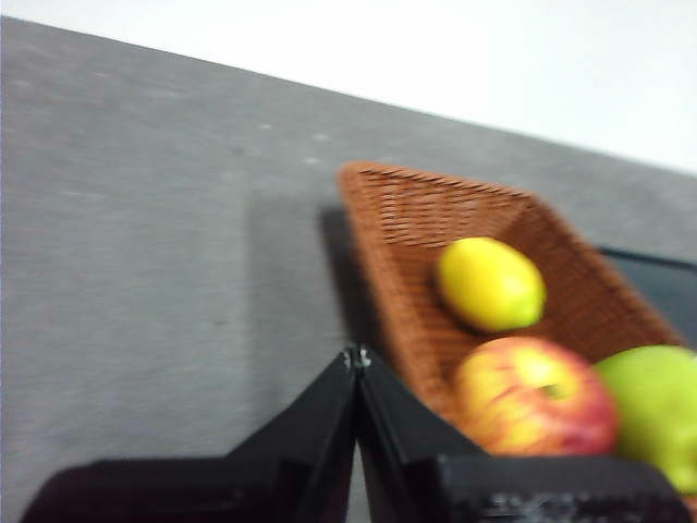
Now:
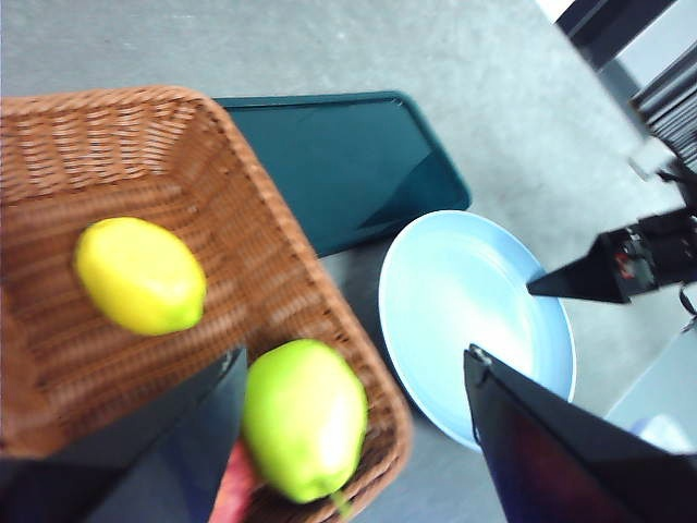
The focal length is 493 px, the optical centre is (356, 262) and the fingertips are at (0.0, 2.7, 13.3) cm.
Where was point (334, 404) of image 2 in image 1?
out of view
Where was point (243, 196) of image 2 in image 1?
[564, 262]
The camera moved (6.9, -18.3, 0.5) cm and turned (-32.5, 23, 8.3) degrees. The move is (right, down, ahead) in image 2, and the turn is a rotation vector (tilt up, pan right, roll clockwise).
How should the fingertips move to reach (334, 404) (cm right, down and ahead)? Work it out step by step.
Match in image 1: out of view, so can't triangulate
Depth by eye ≈ 27.0 cm
Right of the camera = (x - centre x) × depth / focal length = (334 - 356) × 27.0 / 493 = -1.2 cm
Down from the camera = (y - centre y) × depth / focal length = (404 - 262) × 27.0 / 493 = 7.8 cm
Offset = (right, down, depth) - fingertips = (-1.2, 7.8, 27.0) - (0.0, 2.7, 13.3) = (-1.2, 5.1, 13.7) cm
Is that point where the fingertips would close? no
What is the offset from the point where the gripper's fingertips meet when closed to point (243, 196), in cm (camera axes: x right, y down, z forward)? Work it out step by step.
Match in image 1: (564, 262)
Lens distortion: small
With the camera's turn undone = (564, 262) rotated by (32.5, -23, -8.3) degrees = (344, -61)
Shift in y = -61 - 196 = -257 px
Pixels from centre = -61 - 262 = -323 px
Depth = (focal length × move down - pixels from centre × move ahead) / shift = (493 × (-18.3) - (-323) × 0.5) / (-257) = (-9021.9 - (-161.5)) / (-257) = -8860.4 / (-257) = 34.5 cm
Right of the camera = (x - centre x) × depth / focal length = (243 - 356) × 34.5 / 493 = -7.9 cm
Down from the camera = (y - centre y) × depth / focal length = (196 - 262) × 34.5 / 493 = -4.6 cm
Offset = (right, down, depth) - fingertips = (-7.9, -4.6, 34.5) - (0.0, 2.7, 13.3) = (-7.9, -7.3, 21.2) cm
Is that point where the fingertips would close? no
